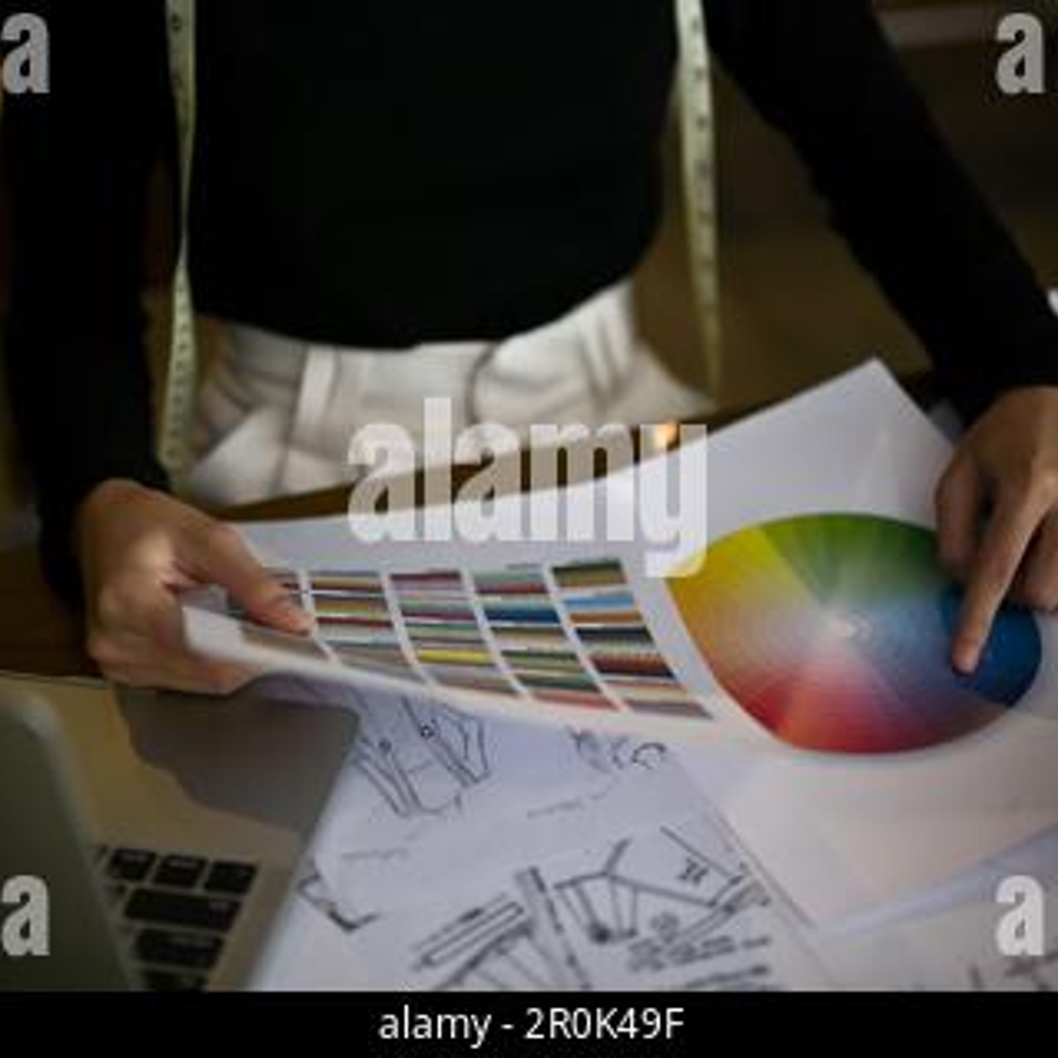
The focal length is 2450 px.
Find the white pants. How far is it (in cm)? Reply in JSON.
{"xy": [356, 386], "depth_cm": 146.9}
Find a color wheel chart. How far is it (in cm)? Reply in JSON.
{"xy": [847, 635], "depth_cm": 115.4}
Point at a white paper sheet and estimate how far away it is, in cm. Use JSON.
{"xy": [784, 784], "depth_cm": 107.7}
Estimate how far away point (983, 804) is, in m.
1.06
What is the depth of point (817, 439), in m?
1.28
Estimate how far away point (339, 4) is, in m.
1.35
